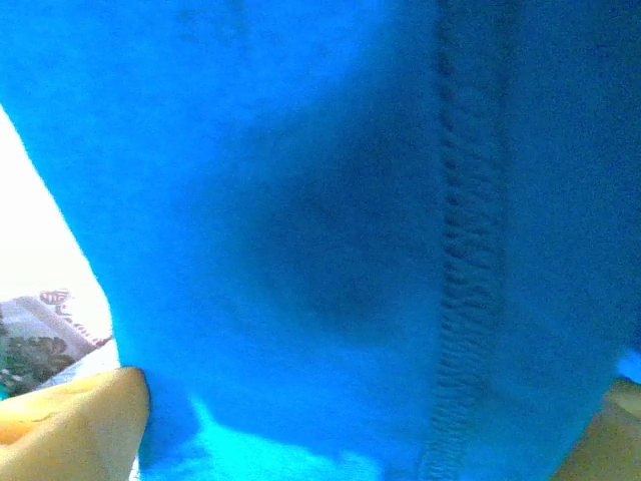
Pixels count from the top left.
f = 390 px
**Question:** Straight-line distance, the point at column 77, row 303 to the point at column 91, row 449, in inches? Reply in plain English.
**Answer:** Best guess: 17.2 in.

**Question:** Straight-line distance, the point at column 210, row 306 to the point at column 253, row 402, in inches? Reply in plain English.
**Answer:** Best guess: 1.0 in.

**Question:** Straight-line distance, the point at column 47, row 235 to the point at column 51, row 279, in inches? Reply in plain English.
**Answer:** Best guess: 2.0 in.

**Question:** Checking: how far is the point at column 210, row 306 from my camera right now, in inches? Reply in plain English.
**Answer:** Close to 2.9 in.

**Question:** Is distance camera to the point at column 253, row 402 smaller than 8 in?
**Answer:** Yes.

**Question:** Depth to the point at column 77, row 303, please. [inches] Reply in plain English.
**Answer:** Its depth is about 16.9 in.

